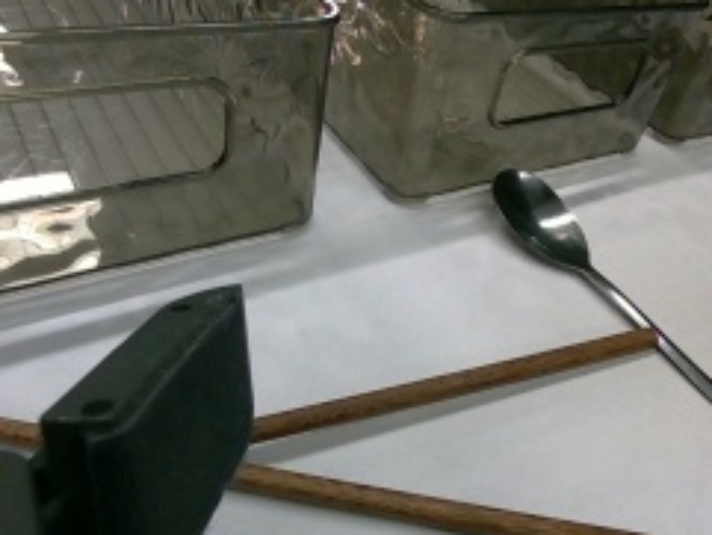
Kindly provide the distance between the long-handled spoon @ x=542, y=223 and the spot at x=589, y=323. A rough figure will do. Answer: 5cm
How far does the camera sit from the spot at x=376, y=512? A rough figure will do. Answer: 16cm
What is the direct line distance between the spot at x=13, y=90 and the spot at x=376, y=512? A rough figure will do. Answer: 13cm
Find the depth of the long-handled spoon @ x=542, y=223. A rough figure will do. Answer: 24cm
Which is the more faraway one, the spot at x=589, y=323 or the spot at x=125, y=66? Answer: The spot at x=589, y=323
What distance is the spot at x=13, y=90 from the camera at? A rough figure will do. Answer: 16cm
What depth would a depth sensor at the camera report for the spot at x=453, y=468? A rough figure will do. Answer: 17cm
i need the depth for the spot at x=54, y=66
A rough figure will do. Answer: 16cm
